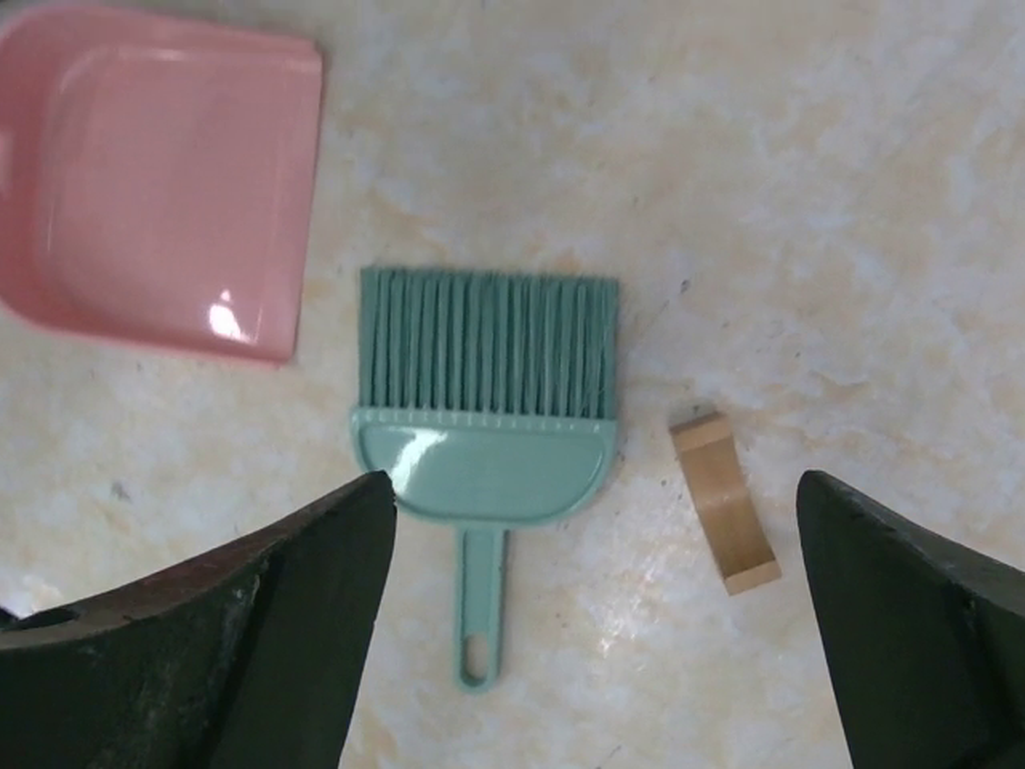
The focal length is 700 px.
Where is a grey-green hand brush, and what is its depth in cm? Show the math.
Pixel: (486, 412)
Endpoints: (470, 689), (491, 273)
Size in pixels = sqrt((491 - 470)^2 + (689 - 273)^2) = 417 px
Actual size: about 19.6 cm
Distance from the camera = focal length * actual size / size in pixels = 700 * 19.6 / 417 = 32.9 cm
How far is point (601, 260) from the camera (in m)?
0.316
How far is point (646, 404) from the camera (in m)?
0.321
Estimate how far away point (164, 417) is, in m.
0.320
